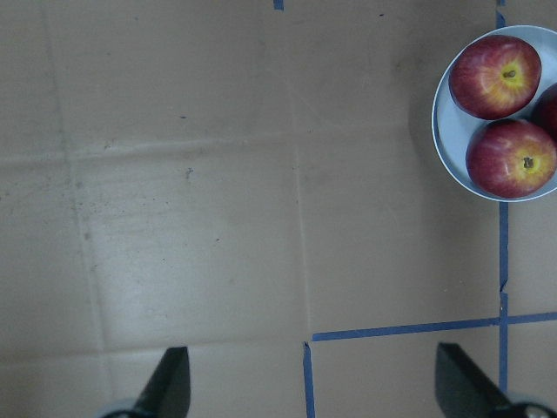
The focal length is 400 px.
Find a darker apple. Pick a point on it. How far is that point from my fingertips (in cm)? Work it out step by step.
Where the fingertips would meet: pixel (310, 355), depth ≈ 16.0 cm
Darker apple: pixel (493, 78), depth ≈ 36.9 cm
Forward = object depth − fingertip depth = 36.9 − 16.0 = 20.9 cm
Right of the fingertips ≈ 18.4 cm
Down from the fingertips ≈ -17.8 cm
Straight-line distance = √(forward² + right² + down²) = √(20.9² + 18.4² + (-17.8)²) = 33.0 cm
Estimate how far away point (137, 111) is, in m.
0.438
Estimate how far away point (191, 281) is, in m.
0.464
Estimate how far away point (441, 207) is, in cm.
45.5
